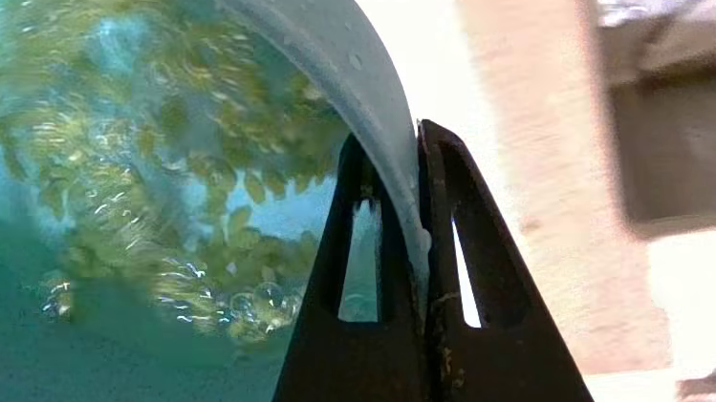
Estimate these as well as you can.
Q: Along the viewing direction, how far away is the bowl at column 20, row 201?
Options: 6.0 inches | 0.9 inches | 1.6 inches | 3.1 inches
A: 6.0 inches
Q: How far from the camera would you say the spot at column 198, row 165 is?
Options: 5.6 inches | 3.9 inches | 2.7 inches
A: 5.6 inches
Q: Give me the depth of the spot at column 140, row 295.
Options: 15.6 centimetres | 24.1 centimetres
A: 15.6 centimetres
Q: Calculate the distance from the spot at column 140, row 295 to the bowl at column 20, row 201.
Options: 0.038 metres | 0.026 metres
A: 0.038 metres
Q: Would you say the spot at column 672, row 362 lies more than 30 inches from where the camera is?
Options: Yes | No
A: No
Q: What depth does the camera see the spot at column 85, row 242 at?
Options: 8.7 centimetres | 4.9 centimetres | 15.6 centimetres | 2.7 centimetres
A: 15.6 centimetres
